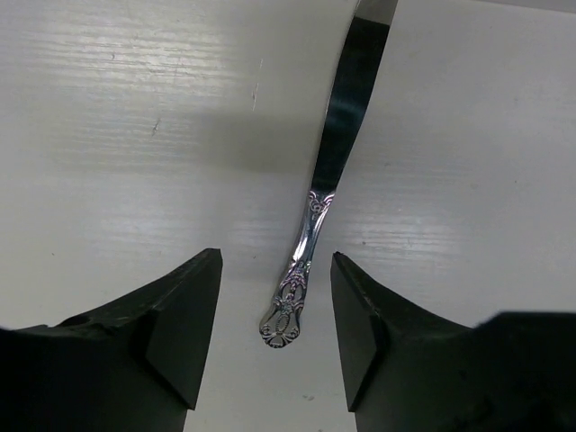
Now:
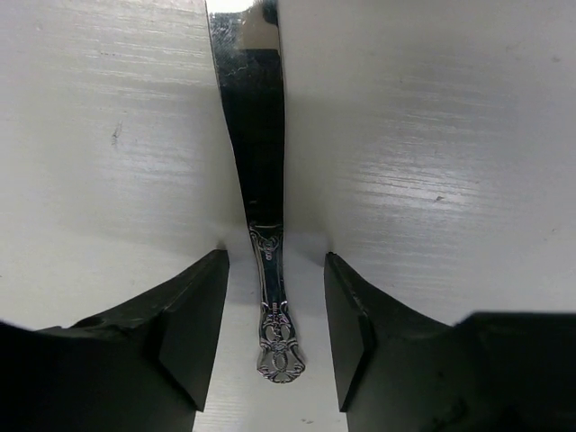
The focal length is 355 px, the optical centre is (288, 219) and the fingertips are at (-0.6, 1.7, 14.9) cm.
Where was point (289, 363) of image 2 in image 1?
[289, 326]
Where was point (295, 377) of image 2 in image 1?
[288, 343]
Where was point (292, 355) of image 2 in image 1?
[294, 318]
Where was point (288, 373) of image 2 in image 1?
[284, 336]
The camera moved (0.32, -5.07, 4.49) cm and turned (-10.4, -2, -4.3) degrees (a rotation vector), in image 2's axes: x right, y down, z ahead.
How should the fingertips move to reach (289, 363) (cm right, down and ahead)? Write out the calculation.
In image 1: (289, 326)
Lens distortion: small
Without the rotation = (289, 326) rotated by (10.4, 2, 4.3) degrees = (296, 259)
Parallax in y = 259 - 363 = -104 px
Pixels from centre = 259 - 219 = 40 px
Depth = (focal length × move down - pixels from centre × move ahead) / parallax = (355 × (-5.07) - 40 × 4.49) / (-104) = (-1799.85 - 179.6) / (-104) = -1979.45 / (-104) = 19.0 cm
Right of the camera = (x - centre x) × depth / focal length = (289 - 288) × 19.0 / 355 = 0.1 cm
Down from the camera = (y - centre y) × depth / focal length = (363 - 219) × 19.0 / 355 = 7.7 cm
From the fingertips = (right, down, depth) - fingertips = (0.1, 7.7, 19.0) - (-0.6, 1.7, 14.9) = (0.7, 6.0, 4.1) cm
Between the fingers? no
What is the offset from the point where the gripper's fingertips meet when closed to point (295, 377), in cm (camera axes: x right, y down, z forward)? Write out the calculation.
In image 1: (288, 343)
Lens distortion: small
Without the rotation = (288, 343) rotated by (10.4, 2, 4.3) degrees = (294, 274)
Parallax in y = 274 - 377 = -103 px
Pixels from centre = 274 - 219 = 55 px
Depth = (focal length × move down - pixels from centre × move ahead) / parallax = (355 × (-5.07) - 55 × 4.49) / (-103) = (-1799.85 - 246.95) / (-103) = -2046.8 / (-103) = 19.9 cm
Right of the camera = (x - centre x) × depth / focal length = (295 - 288) × 19.9 / 355 = 0.4 cm
Down from the camera = (y - centre y) × depth / focal length = (377 - 219) × 19.9 / 355 = 8.9 cm
From the fingertips = (right, down, depth) - fingertips = (0.4, 8.9, 19.9) - (-0.6, 1.7, 14.9) = (1.0, 7.2, 5.0) cm
Between the fingers? no
